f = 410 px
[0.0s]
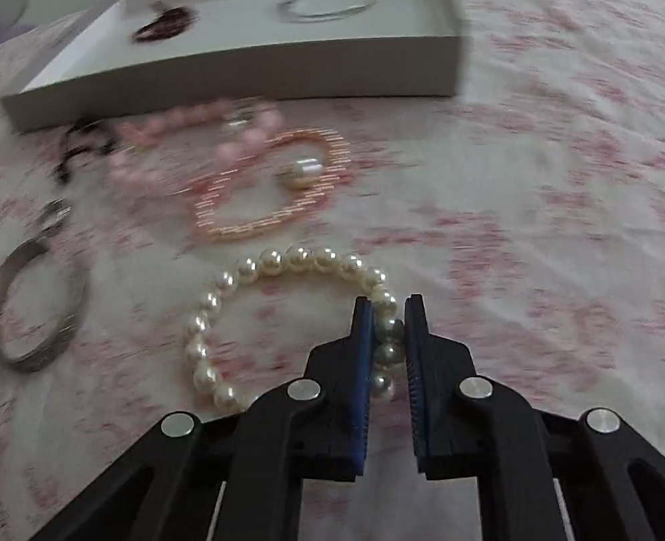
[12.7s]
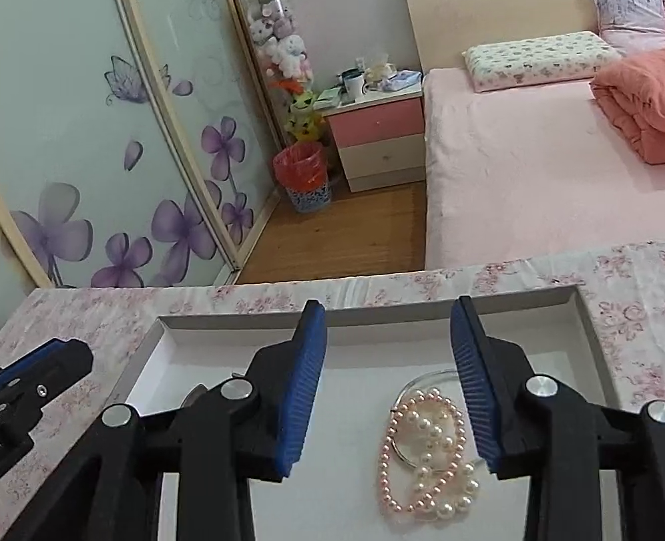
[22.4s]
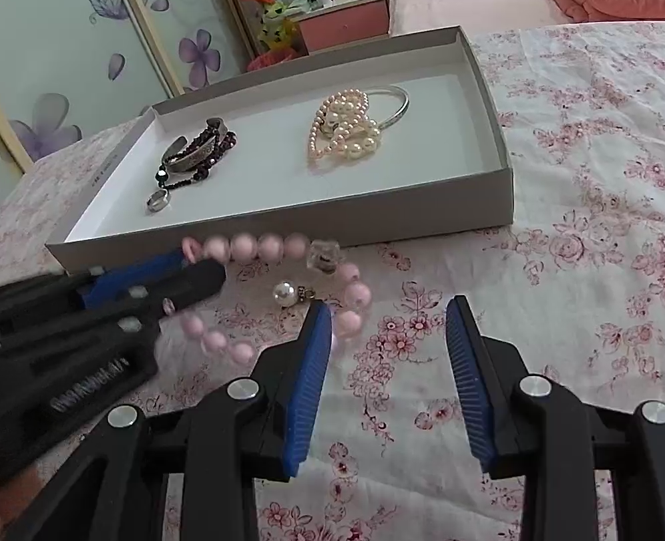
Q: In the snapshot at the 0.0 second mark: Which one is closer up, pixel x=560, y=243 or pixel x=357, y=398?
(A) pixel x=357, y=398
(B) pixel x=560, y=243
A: (A)
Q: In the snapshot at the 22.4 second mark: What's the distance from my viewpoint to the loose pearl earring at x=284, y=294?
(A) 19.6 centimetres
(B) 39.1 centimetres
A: (A)
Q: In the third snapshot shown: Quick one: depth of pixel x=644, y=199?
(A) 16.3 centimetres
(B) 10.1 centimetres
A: (A)
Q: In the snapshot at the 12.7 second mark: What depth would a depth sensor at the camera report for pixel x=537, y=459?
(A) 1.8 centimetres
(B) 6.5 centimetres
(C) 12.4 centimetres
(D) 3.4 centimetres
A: (B)
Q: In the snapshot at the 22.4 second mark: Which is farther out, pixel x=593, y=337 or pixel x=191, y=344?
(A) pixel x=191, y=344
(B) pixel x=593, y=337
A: (A)
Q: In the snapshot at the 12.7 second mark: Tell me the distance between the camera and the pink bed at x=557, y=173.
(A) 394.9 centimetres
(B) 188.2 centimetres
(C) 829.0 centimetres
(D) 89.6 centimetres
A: (D)
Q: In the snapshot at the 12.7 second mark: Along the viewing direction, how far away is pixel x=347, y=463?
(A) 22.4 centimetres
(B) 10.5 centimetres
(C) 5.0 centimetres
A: (A)
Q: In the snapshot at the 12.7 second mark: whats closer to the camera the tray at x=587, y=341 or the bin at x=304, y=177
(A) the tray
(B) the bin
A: (A)
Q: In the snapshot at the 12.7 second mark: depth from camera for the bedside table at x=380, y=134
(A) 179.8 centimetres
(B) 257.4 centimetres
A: (A)
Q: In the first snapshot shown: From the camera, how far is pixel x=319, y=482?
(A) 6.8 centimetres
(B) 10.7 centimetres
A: (B)
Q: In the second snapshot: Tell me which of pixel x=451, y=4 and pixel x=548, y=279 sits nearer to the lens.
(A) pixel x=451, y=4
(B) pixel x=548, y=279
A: (B)
